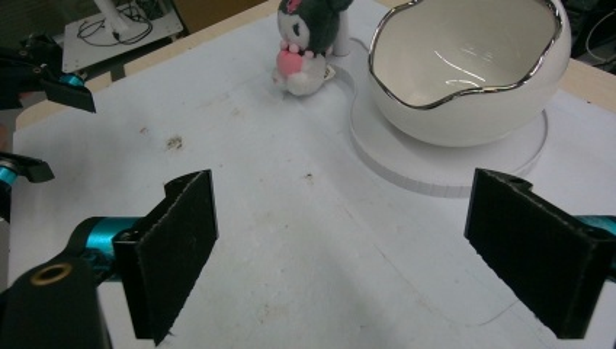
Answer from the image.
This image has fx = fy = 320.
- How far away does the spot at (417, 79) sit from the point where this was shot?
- about 11.3 inches
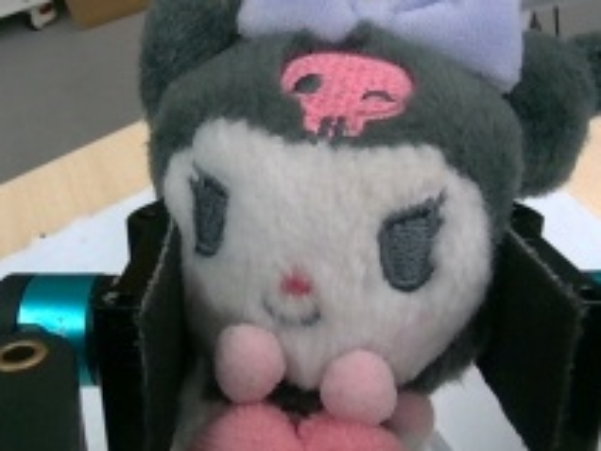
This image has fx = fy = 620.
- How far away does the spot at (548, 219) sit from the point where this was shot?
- about 12.8 inches
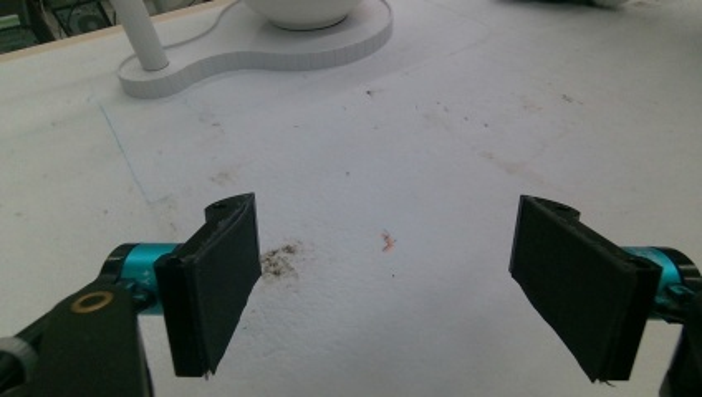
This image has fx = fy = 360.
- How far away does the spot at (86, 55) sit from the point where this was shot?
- about 13.8 inches
